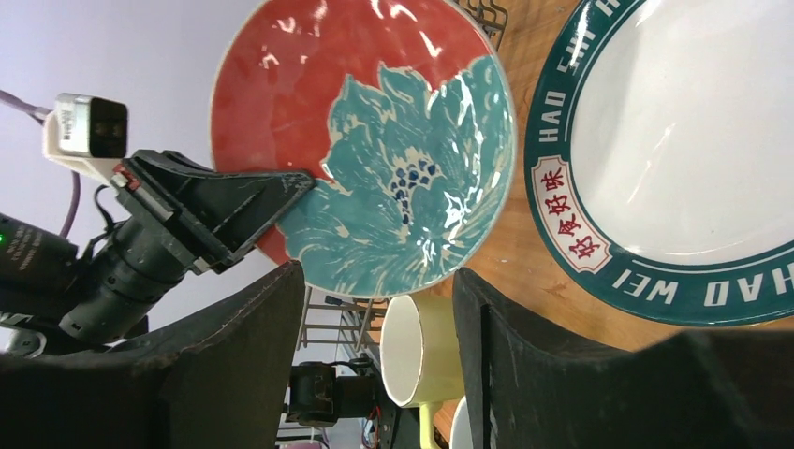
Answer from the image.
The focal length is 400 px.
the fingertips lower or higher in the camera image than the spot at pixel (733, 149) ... Lower
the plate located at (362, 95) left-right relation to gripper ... Left
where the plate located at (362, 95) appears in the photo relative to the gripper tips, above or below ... Above
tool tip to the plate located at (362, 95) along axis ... 15.4 centimetres
